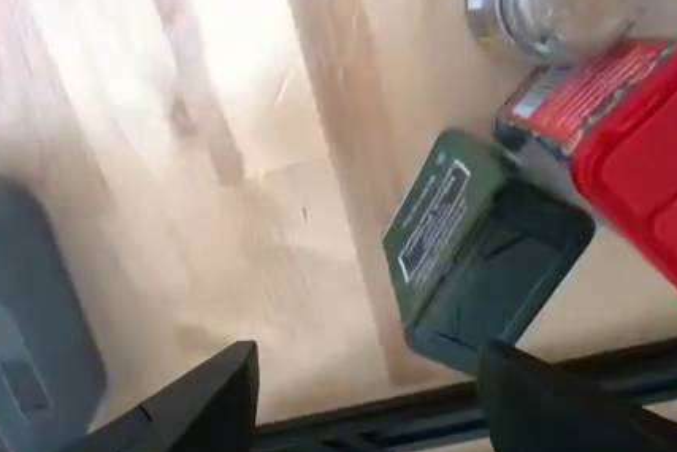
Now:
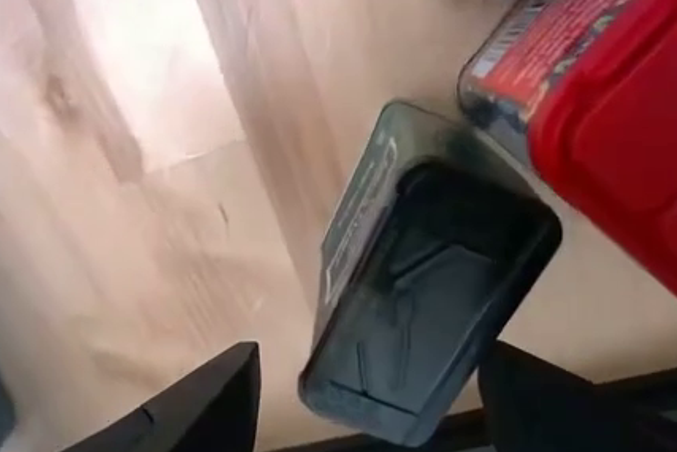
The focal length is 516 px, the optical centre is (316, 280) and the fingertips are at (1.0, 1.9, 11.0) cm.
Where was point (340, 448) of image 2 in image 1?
[402, 403]
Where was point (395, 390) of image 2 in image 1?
[478, 338]
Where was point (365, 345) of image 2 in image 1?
[461, 305]
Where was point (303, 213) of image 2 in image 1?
[367, 215]
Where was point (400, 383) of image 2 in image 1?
[482, 333]
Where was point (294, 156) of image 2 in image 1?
[365, 168]
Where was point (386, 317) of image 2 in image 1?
[477, 286]
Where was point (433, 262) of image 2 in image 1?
[513, 248]
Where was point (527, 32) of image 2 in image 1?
[558, 90]
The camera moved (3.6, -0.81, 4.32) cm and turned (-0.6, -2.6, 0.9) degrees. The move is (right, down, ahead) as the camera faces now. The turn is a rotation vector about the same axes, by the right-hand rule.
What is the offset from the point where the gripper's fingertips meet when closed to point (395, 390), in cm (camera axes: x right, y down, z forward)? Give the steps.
Same point in image 1: (478, 338)
Lens distortion: small
With the camera's turn undone = (478, 338) rotated by (0.6, 2.6, -0.9) degrees = (505, 331)
Parallax in x = 505 - 395 = 110 px
Pixels from centre = 505 - 316 = 189 px
Depth = (focal length * move right - pixels from centre * move ahead) / parallax = (516 * 3.6 - 189 * 4.32) / 110 = (1857.6 - 816.48) / 110 = 1041.12 / 110 = 9.5 cm
Right of the camera = (x - centre x) * depth / focal length = (395 - 316) * 9.5 / 516 = 1.5 cm
Down from the camera = (y - centre y) * depth / focal length = (390 - 280) * 9.5 / 516 = 2.0 cm
Offset = (right, down, depth) - fingertips = (1.5, 2.0, 9.5) - (1.0, 1.9, 11.0) = (0.5, 0.1, -1.5) cm
Would closing now pinch that exact spot? yes
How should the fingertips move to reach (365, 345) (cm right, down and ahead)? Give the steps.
Same point in image 1: (461, 305)
Lens distortion: small
With the camera's turn undone = (461, 305) rotated by (0.6, 2.6, -0.9) degrees = (487, 297)
Parallax in x = 487 - 365 = 122 px
Pixels from centre = 487 - 316 = 171 px
Depth = (focal length * move right - pixels from centre * move ahead) / parallax = (516 * 3.6 - 171 * 4.32) / 122 = (1857.6 - 738.72) / 122 = 1118.88 / 122 = 9.2 cm
Right of the camera = (x - centre x) * depth / focal length = (365 - 316) * 9.2 / 516 = 0.9 cm
Down from the camera = (y - centre y) * depth / focal length = (345 - 280) * 9.2 / 516 = 1.2 cm
Offset = (right, down, depth) - fingertips = (0.9, 1.2, 9.2) - (1.0, 1.9, 11.0) = (-0.1, -0.7, -1.8) cm
Would closing now pinch that exact spot? maybe
